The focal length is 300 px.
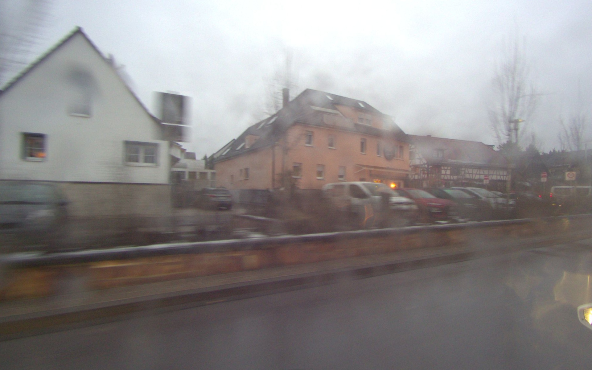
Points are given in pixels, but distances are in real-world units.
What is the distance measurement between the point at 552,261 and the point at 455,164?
40337 millimetres

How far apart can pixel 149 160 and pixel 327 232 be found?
14.8 m

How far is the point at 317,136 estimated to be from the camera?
1016 inches

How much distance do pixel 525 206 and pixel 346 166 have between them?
1666 cm

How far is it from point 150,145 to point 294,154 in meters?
10.9

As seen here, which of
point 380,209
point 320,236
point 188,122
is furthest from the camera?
point 380,209

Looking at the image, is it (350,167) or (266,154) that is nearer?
(266,154)

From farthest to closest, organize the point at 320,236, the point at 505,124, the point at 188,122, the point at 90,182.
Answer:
the point at 90,182, the point at 505,124, the point at 188,122, the point at 320,236

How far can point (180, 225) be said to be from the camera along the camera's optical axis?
5129 mm

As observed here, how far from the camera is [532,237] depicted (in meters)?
8.89

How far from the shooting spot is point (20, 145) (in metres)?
14.8

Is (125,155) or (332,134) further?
(332,134)

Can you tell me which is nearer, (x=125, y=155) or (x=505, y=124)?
(x=505, y=124)

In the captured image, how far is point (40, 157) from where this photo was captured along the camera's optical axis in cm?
1525

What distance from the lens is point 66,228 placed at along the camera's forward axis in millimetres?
4415

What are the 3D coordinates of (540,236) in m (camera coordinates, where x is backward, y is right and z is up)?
(-9.30, 7.44, -1.45)

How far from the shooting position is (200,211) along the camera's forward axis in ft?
17.0

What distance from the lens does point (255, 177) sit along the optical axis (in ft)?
87.7

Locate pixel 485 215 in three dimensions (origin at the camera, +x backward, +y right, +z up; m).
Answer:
(-9.63, 5.94, -0.87)

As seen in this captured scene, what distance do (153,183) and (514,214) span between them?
56.2 ft

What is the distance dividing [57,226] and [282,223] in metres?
3.72

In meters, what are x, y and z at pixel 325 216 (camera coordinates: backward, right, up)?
(-6.79, 0.61, -0.63)

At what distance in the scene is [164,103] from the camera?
626cm
